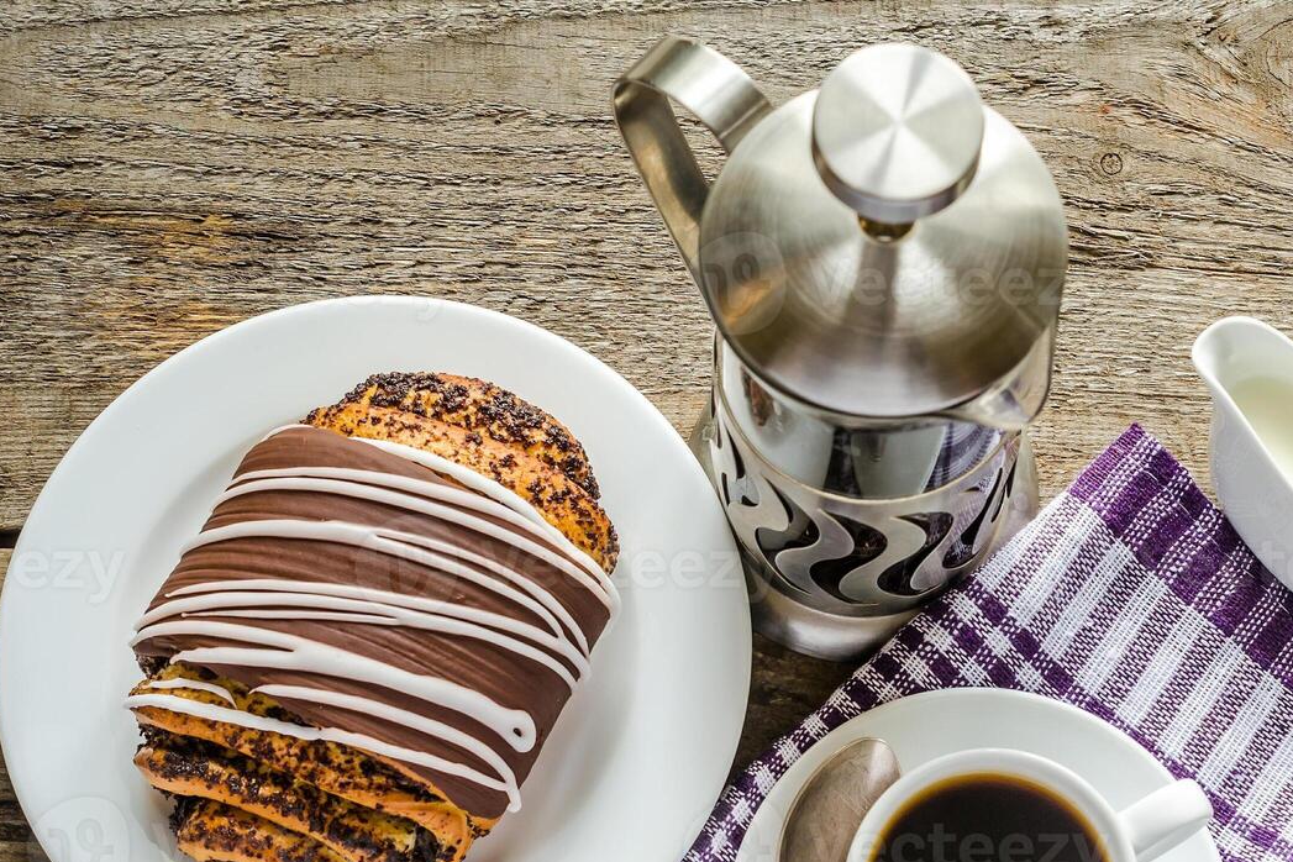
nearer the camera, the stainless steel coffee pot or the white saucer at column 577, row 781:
The stainless steel coffee pot
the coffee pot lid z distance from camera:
49.1 centimetres
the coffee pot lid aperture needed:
8.2 centimetres
